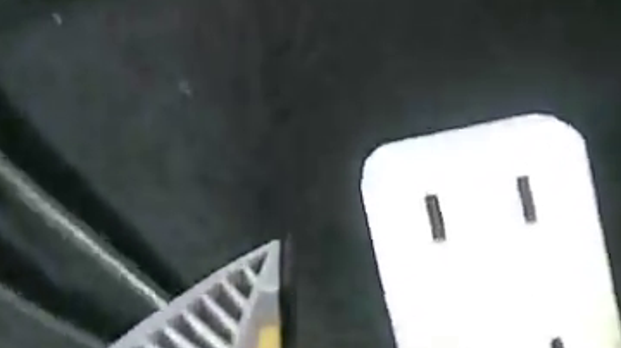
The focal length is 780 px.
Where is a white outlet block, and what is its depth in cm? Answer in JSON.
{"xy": [483, 224], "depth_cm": 10.4}
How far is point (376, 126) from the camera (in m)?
0.12
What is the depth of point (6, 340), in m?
0.14
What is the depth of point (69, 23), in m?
0.13
